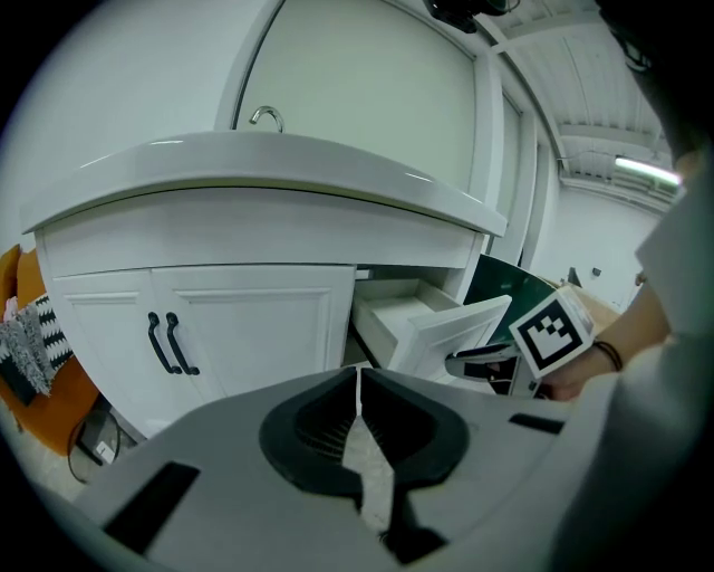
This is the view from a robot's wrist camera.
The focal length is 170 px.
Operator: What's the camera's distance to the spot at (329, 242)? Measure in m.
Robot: 0.226
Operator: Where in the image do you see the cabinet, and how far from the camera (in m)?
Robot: (240, 317), 0.215 metres
